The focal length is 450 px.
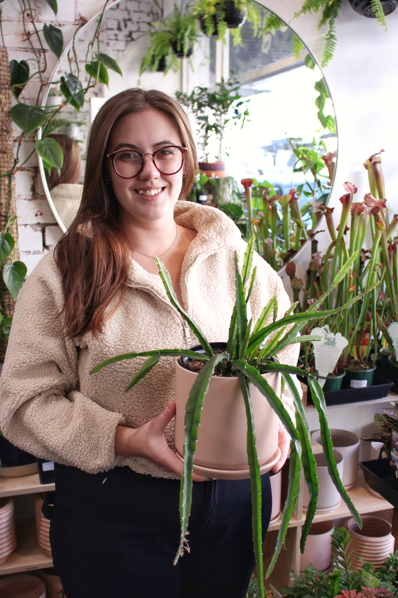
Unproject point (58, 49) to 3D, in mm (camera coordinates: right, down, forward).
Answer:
(-459, -813, 1466)

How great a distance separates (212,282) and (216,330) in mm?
124

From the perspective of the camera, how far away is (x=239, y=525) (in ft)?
3.05

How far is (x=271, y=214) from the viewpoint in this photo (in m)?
1.83

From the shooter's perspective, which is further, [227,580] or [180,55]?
[180,55]

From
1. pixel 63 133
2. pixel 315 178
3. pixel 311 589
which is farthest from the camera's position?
pixel 315 178

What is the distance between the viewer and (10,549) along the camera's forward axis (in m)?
1.54

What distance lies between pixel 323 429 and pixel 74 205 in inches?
50.6

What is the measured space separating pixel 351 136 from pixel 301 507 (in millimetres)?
1431

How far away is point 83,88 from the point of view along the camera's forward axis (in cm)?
156

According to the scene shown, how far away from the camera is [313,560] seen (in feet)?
5.51

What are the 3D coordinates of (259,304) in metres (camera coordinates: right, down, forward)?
(0.14, 0.01, 1.02)

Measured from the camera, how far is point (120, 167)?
2.90 feet

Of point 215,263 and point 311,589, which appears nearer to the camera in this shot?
point 215,263

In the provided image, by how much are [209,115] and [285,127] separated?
1.11 ft

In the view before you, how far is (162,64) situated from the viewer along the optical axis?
165 cm

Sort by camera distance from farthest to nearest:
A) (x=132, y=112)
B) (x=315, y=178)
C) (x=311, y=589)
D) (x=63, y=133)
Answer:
(x=315, y=178) → (x=63, y=133) → (x=311, y=589) → (x=132, y=112)

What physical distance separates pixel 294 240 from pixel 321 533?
1.16 metres

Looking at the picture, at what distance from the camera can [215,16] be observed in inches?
65.8

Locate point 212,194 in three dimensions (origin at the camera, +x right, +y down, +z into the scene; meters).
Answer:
(0.05, -0.41, 1.76)

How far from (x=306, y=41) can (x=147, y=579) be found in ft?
6.07

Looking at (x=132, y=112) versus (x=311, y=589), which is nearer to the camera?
(x=132, y=112)

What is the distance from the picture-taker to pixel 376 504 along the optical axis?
1677 millimetres
